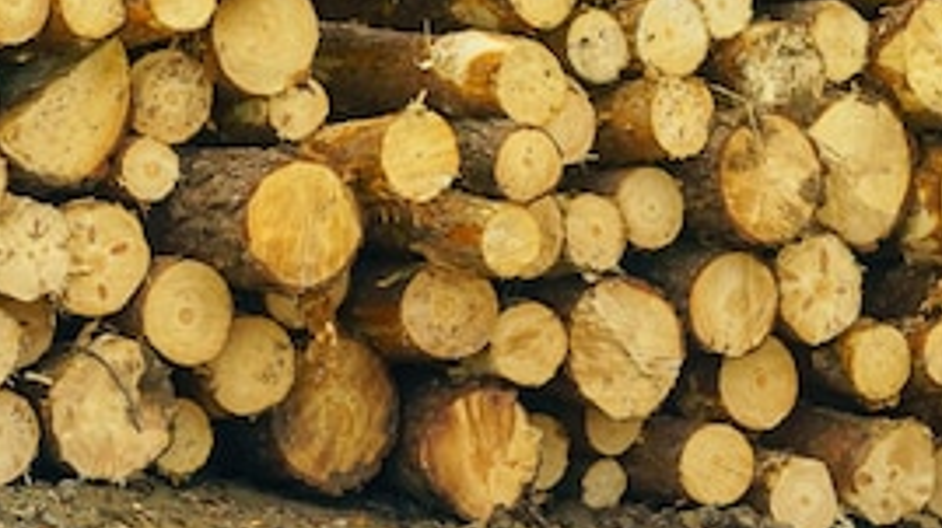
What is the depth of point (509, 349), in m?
8.234
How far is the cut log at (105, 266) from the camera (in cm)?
779.3
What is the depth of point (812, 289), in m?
8.531
